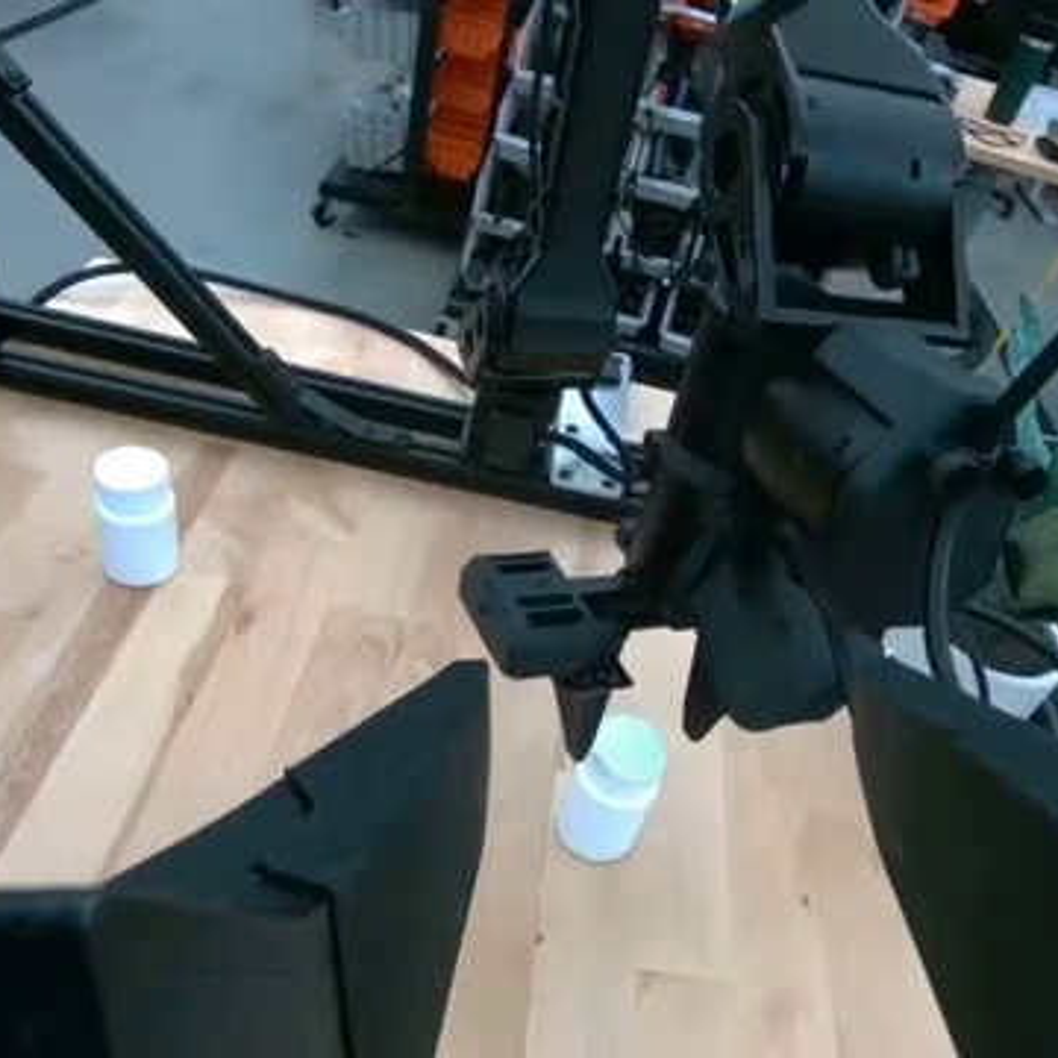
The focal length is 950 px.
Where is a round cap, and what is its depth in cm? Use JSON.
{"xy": [133, 468], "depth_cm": 49.6}
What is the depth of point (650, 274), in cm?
222.2
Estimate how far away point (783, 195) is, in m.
0.277
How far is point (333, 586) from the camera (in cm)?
55.8
